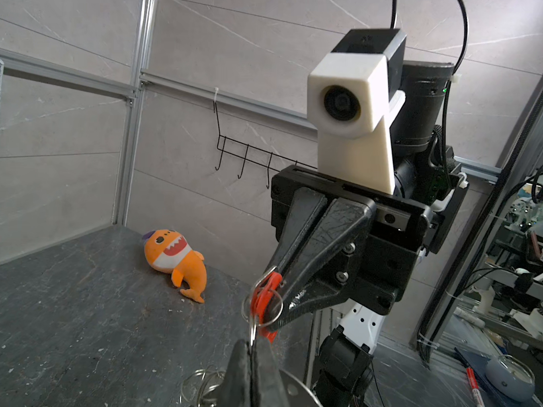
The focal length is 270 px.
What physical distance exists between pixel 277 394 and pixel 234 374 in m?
0.013

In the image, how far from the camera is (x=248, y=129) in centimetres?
78.2

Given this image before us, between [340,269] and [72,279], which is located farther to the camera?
[72,279]

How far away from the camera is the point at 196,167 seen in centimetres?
84.7

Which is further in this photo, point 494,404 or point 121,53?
point 121,53

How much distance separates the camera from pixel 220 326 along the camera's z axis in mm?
613

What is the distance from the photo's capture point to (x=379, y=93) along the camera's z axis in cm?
12.9

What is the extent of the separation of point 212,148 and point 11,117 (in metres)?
0.471

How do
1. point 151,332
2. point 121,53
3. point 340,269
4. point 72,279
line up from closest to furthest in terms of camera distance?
point 340,269
point 151,332
point 72,279
point 121,53

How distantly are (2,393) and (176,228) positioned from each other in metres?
0.579

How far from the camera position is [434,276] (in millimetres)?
735

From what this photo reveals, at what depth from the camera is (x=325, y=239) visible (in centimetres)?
14.5

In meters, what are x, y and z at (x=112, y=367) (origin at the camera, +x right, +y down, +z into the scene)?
(-0.277, 0.265, 0.442)

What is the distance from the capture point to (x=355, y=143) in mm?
163

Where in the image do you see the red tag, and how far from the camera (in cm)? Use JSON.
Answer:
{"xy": [264, 300], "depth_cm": 12.5}

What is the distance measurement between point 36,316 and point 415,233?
647mm

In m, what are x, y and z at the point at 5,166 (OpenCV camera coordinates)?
(-0.586, -0.075, 0.545)

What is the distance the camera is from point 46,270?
590 mm
